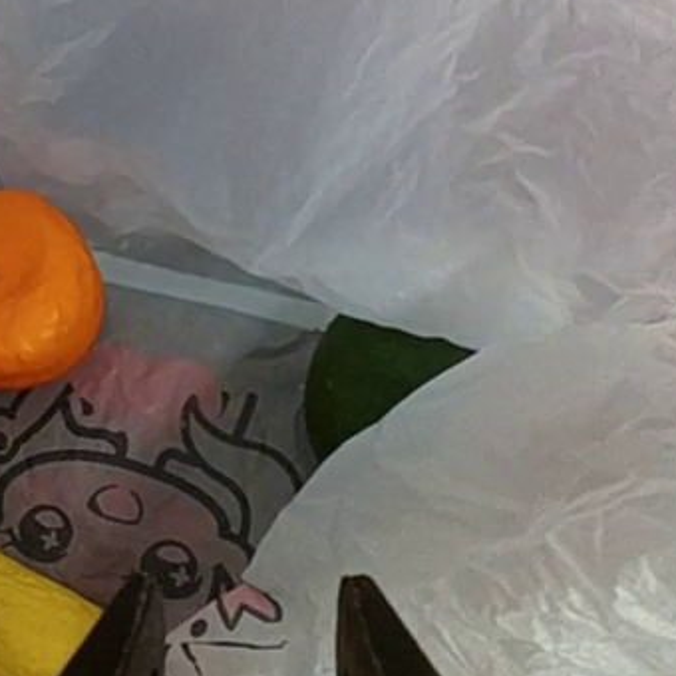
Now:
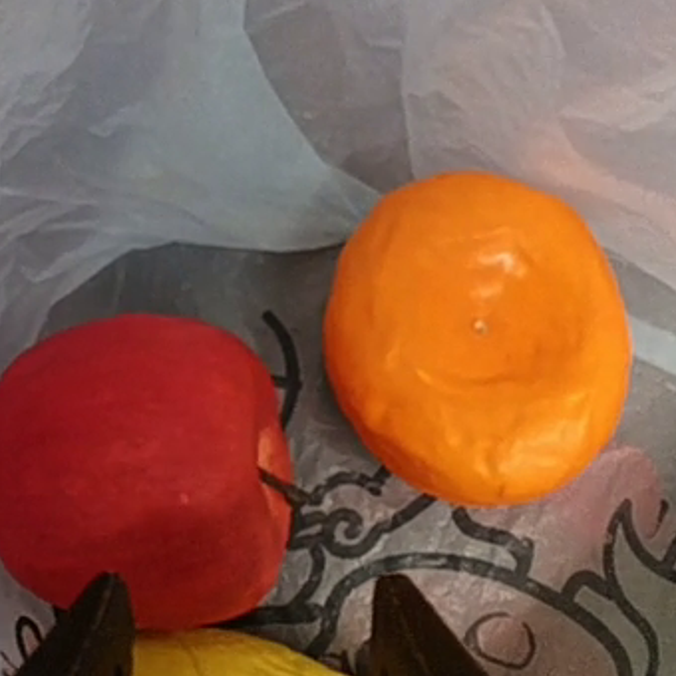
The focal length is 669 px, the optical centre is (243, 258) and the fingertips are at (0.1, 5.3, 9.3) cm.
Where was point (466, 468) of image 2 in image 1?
out of view
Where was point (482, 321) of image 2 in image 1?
out of view
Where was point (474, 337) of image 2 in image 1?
out of view
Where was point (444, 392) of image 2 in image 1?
out of view
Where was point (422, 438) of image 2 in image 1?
out of view
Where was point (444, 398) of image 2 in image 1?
out of view
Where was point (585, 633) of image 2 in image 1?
[181, 493]
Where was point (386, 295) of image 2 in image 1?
out of view
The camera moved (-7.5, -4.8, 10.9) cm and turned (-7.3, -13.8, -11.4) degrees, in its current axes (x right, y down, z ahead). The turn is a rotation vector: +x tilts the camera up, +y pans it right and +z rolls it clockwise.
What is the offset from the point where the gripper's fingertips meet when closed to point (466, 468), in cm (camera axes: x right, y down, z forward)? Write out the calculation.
In image 1: out of view, so can't triangulate
Depth ≈ 13.4 cm
Right of the camera ≈ 4.8 cm
Down from the camera ≈ 4.5 cm
Offset = (right, down, depth) − fingertips = (4.8, 4.5, 13.4) − (0.1, 5.3, 9.3) = (4.7, -0.8, 4.1) cm
Between the fingers? no
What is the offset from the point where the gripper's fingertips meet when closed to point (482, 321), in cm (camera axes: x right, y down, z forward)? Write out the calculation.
In image 1: out of view, so can't triangulate
Depth ≈ 14.3 cm
Right of the camera ≈ 5.3 cm
Down from the camera ≈ 1.4 cm
Offset = (right, down, depth) − fingertips = (5.3, 1.4, 14.3) − (0.1, 5.3, 9.3) = (5.2, -3.9, 5.0) cm
Between the fingers? no
